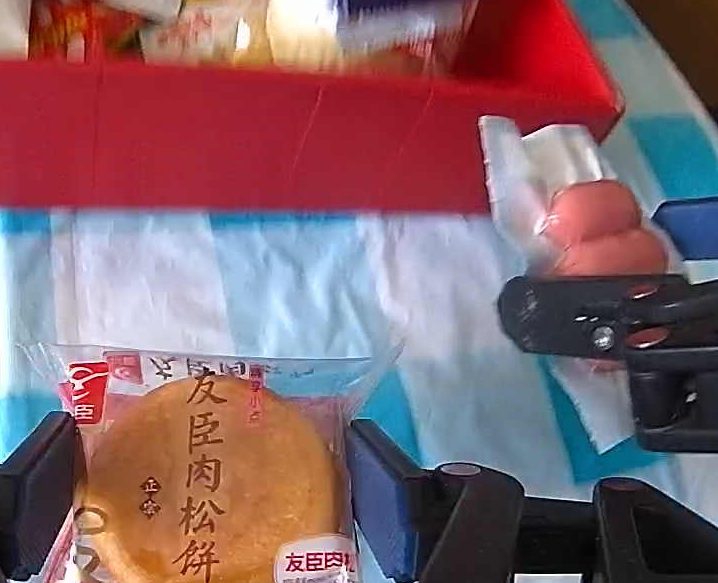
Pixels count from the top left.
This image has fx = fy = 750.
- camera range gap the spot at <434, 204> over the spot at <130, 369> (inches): 5.3
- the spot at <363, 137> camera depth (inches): 9.2
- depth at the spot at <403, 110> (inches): 8.9
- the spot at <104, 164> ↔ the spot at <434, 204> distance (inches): 4.8
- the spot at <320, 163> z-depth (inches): 9.6
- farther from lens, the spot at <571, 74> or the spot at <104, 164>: spot at <571, 74>
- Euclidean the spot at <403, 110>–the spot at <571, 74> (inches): 3.3
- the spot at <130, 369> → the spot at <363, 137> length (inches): 4.8
